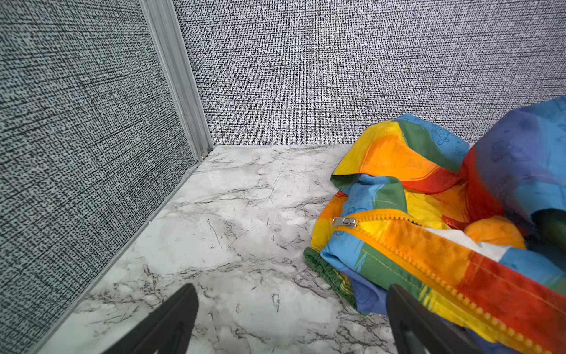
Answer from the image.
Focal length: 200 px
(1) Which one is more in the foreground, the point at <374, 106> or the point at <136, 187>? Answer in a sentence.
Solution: That's the point at <136, 187>.
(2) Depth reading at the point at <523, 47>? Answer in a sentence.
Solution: It's 37.7 cm away.
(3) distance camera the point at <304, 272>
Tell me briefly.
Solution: About 22.5 cm from the camera.
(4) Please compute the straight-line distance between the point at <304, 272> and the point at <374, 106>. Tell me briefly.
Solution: roughly 39.5 cm
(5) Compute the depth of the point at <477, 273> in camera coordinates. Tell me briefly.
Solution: 12.7 cm.
